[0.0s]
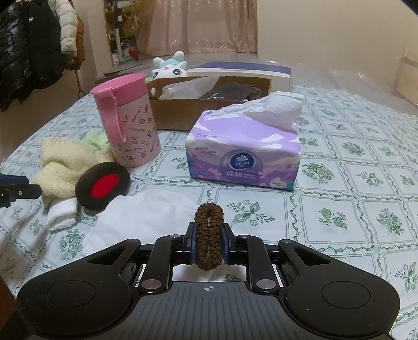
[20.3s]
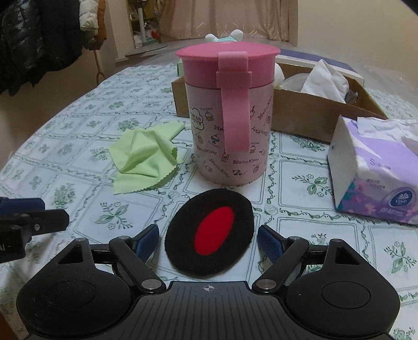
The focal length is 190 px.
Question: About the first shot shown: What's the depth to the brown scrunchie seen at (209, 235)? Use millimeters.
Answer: Roughly 133 mm.

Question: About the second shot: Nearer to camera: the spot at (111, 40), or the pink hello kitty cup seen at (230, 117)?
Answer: The pink hello kitty cup seen at (230, 117) is in front.

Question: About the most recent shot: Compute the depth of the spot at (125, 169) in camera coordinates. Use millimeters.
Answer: Its depth is about 227 mm.

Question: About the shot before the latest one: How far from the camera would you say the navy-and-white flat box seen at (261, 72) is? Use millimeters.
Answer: Around 520 mm.

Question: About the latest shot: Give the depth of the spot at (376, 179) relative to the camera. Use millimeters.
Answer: Estimated at 121 mm.

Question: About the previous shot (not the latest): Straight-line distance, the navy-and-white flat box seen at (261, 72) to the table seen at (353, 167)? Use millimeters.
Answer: Roughly 417 mm.

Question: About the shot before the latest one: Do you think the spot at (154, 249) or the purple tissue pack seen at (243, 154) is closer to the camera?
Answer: the spot at (154, 249)

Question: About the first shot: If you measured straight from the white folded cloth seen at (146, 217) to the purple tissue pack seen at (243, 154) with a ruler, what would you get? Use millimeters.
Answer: Best guess: 125 mm.

